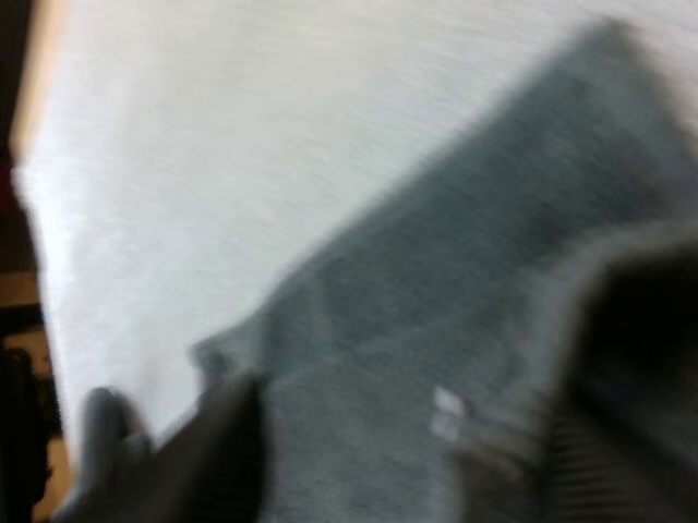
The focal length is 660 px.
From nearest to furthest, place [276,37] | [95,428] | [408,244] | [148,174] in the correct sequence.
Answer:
[408,244]
[276,37]
[148,174]
[95,428]

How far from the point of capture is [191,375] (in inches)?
14.54

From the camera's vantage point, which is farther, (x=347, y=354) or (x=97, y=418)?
(x=97, y=418)

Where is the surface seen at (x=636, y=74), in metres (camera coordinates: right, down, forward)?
(0.060, -0.042, 0.144)

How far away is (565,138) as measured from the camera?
160 millimetres

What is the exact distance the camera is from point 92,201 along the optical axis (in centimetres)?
49.0

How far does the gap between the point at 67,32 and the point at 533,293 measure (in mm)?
442

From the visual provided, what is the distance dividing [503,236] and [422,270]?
0.03m

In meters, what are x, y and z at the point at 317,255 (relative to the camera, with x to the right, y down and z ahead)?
(-0.015, -0.006, 0.253)

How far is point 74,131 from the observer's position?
50.3 centimetres

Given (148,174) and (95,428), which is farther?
(95,428)

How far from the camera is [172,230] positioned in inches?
14.58

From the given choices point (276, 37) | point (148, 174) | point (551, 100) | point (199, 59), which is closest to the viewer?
point (551, 100)

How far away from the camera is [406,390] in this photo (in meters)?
0.21

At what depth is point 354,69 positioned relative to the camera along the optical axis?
22.2 centimetres

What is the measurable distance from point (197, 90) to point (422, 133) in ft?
0.53

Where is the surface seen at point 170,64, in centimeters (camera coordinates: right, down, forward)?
(-9.5, -10.6, 34.3)

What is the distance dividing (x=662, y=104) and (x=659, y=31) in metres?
0.01

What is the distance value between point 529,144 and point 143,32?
272mm

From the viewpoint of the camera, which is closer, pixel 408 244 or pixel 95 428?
pixel 408 244

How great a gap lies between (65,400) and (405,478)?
0.50m

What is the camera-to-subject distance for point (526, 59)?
0.17m

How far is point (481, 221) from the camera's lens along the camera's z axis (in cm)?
18.4
